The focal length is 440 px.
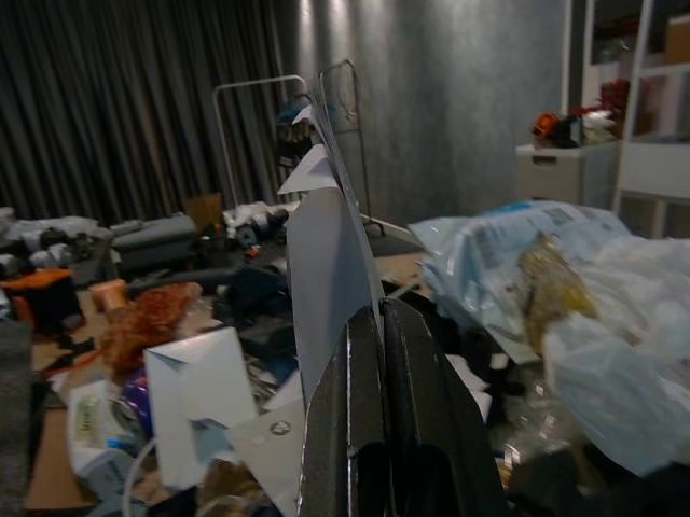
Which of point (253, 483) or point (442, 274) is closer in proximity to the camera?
point (253, 483)

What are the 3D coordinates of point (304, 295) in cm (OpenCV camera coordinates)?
(-1.4, 1.3, 15.2)

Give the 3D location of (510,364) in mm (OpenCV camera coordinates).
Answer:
(114, 73, 301)

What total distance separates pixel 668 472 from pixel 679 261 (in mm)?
143

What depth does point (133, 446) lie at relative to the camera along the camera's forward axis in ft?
1.06

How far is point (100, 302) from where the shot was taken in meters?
0.66

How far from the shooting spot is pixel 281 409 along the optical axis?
0.27 m

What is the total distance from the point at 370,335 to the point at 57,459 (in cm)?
35.8

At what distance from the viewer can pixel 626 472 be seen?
196 mm

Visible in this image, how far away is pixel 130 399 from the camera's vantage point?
1.102ft

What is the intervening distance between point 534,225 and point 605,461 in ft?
0.58

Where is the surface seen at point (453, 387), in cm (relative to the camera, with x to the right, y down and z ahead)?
(1.9, 2.2, 7.5)

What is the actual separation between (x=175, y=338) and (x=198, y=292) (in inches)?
2.14

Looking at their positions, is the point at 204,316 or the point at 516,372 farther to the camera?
the point at 204,316

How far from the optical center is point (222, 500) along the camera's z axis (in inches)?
9.38

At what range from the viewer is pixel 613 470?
20.7 centimetres

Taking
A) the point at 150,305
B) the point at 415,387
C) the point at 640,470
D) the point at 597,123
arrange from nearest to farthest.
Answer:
the point at 415,387
the point at 640,470
the point at 150,305
the point at 597,123

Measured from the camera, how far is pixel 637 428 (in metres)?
0.19

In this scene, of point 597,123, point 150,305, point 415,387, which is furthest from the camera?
point 597,123

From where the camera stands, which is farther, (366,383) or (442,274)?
(442,274)

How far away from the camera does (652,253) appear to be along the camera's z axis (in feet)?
0.95

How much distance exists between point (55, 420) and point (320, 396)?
1.348 feet
